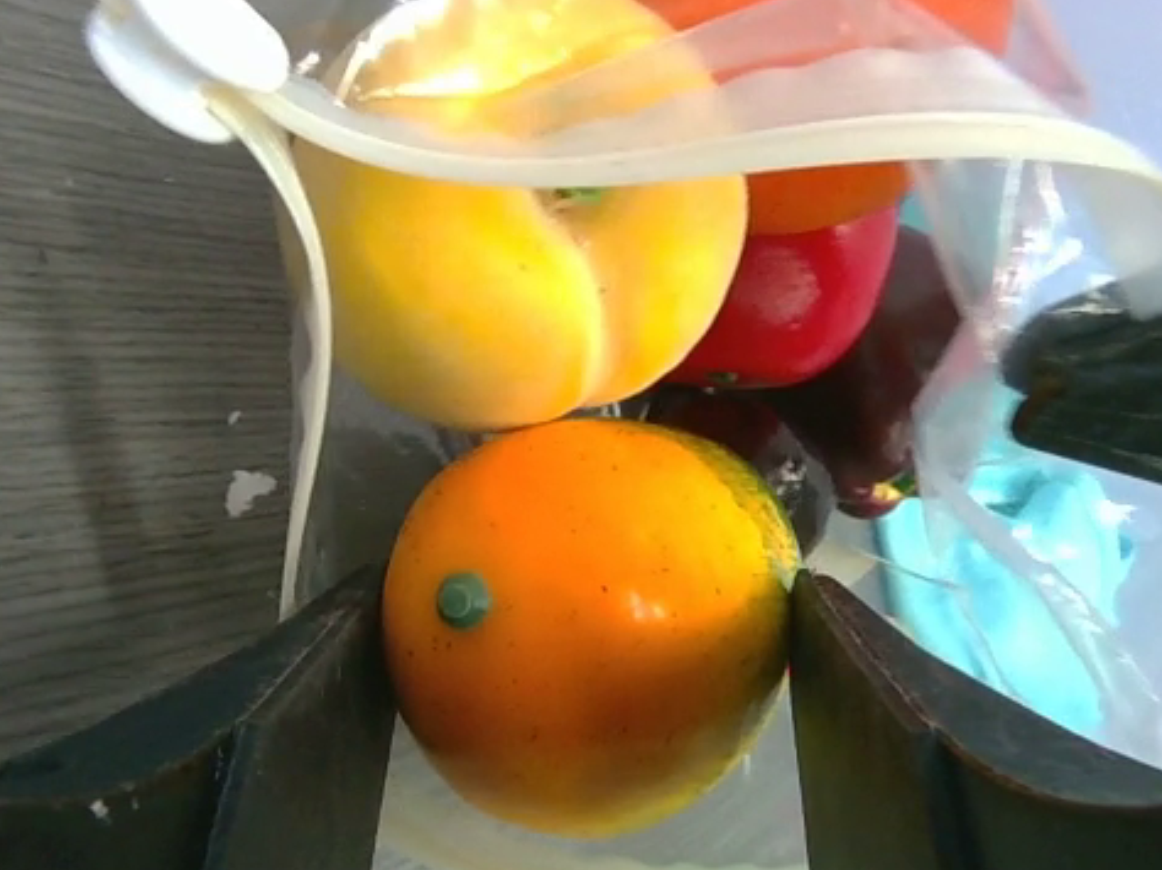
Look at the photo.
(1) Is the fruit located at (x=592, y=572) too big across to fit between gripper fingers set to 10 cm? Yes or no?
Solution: No.
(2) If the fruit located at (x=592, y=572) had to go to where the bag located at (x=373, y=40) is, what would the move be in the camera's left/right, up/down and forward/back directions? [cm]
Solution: Left: 2.5 cm, up: 6.2 cm and back: 0.4 cm.
